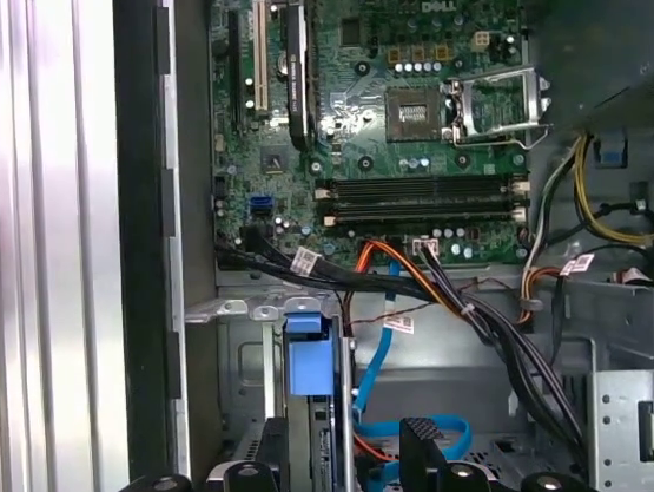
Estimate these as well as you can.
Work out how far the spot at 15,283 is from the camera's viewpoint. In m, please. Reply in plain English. The distance between the lens and the spot at 15,283 is 0.390m.
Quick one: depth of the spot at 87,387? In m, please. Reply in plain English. Looking through the camera, the spot at 87,387 is about 0.386m away.
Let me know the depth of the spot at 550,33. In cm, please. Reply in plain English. From the viewpoint of this photo, the spot at 550,33 is 33.9cm away.
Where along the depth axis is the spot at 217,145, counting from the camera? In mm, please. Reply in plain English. In camera coordinates, the spot at 217,145 has a depth of 367mm.
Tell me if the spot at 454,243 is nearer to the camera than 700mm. Yep.
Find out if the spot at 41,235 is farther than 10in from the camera Yep.
